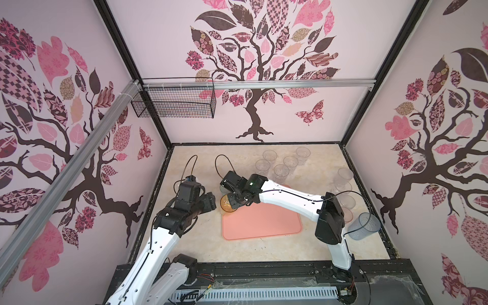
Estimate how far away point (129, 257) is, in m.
0.848
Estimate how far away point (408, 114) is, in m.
0.777
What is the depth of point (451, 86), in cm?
61.7
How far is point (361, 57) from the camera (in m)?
0.877
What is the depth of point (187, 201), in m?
0.554
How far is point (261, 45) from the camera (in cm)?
82.0
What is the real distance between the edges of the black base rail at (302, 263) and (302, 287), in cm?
8.6
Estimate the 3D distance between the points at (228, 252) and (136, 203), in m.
0.525
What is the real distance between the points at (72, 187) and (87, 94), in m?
0.320
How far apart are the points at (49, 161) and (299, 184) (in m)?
1.013
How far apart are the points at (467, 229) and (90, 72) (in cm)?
135.9
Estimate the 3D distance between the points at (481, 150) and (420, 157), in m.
0.185
